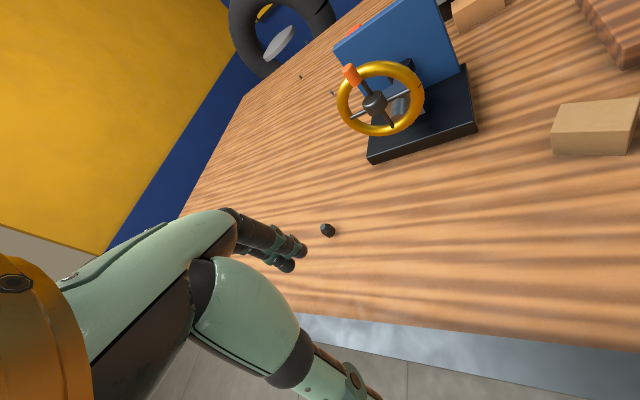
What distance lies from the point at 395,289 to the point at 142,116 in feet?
9.162

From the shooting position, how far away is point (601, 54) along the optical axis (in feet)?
1.304

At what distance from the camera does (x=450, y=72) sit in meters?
0.529

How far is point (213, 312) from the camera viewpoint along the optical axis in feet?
0.221

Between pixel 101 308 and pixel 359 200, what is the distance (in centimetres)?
54.3

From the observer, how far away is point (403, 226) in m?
0.468

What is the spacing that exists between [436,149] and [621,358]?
0.376 metres

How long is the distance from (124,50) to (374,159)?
2.933 meters

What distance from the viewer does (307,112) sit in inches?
39.84

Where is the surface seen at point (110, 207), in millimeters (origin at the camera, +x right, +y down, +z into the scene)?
(-1693, 61, 2056)

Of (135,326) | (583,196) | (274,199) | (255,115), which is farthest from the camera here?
(255,115)

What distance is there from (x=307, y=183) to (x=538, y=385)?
60.6 cm

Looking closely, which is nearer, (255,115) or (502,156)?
(502,156)

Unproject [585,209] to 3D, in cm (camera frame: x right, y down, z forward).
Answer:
(32.9, 1.2, 31.5)

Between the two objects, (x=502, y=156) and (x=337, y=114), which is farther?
(x=337, y=114)

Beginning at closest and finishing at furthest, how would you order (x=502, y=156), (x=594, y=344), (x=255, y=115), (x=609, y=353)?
(x=609, y=353) < (x=594, y=344) < (x=502, y=156) < (x=255, y=115)

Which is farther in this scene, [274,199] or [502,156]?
[274,199]

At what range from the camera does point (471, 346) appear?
28.6 cm

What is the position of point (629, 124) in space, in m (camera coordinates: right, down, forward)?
(0.351, -0.086, 0.289)

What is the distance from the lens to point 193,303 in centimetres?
6.5

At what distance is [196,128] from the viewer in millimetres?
2692

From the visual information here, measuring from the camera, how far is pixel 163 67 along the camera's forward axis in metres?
2.604

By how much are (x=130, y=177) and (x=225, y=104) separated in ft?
4.448
